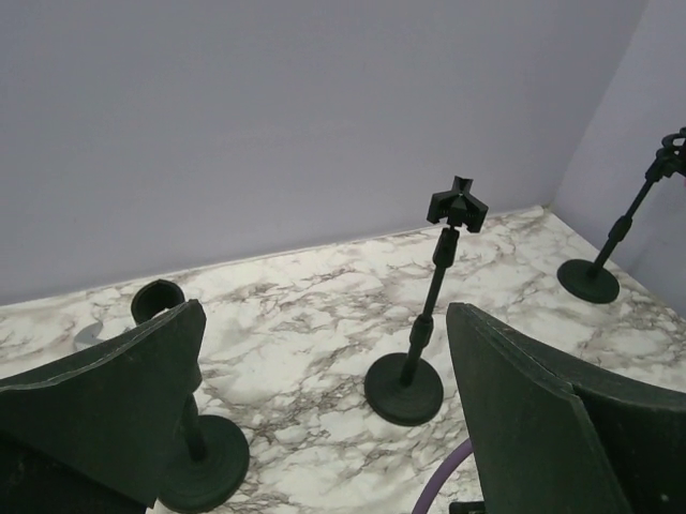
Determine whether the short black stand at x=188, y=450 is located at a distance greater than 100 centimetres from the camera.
no

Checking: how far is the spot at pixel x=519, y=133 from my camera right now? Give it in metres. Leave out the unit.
0.827

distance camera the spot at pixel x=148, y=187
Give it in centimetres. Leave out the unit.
61.8

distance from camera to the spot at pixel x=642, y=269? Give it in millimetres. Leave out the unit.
838

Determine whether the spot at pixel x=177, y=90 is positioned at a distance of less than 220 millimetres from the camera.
no

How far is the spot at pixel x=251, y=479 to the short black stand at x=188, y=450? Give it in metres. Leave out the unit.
0.080

